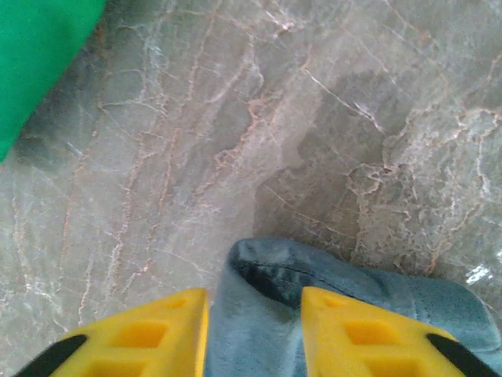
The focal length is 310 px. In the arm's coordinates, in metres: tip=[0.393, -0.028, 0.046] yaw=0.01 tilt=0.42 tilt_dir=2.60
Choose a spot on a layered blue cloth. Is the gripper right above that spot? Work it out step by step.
Layered blue cloth: at (255, 327)
Where the gripper would land: (259, 294)
Error right in the picture: about 0.000 m
Error up in the picture: about -0.010 m
Picture right, in the arm's axes = (cos(yaw), sin(yaw)) = (cos(0.01), sin(0.01)) = (1.000, 0.010)
Picture up, in the arm's axes = (-sin(yaw), cos(yaw)) = (-0.010, 1.000)
Move = error right * picture right + error up * picture up = 0.000 * (1.000, 0.010) + (-0.010) * (-0.010, 1.000) = (0.000, -0.010) m
New position = tip + move = (0.393, -0.028) + (0.000, -0.010) = (0.393, -0.038) m
Length of the move = sqrt(0.000^2 + (-0.010)^2) = 0.010 m
Lined up (within 0.02 m)? 0.010 < 0.02, so yes
